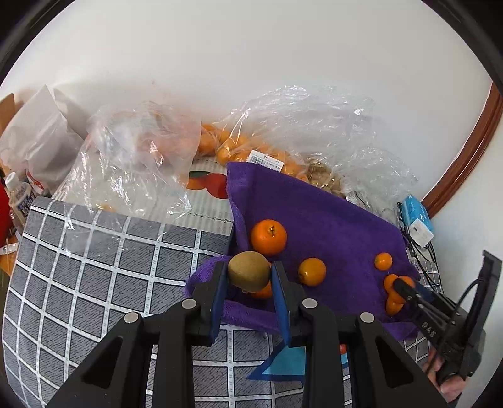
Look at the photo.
Would the brownish-green fruit at (248, 268) lead if the small orange fruit at (268, 235) and the brownish-green fruit at (248, 268) got reeled in toward the camera together? yes
If the brownish-green fruit at (248, 268) is ranked as more distant from the camera than the small orange fruit at (268, 235), is that ranking correct or wrong? wrong
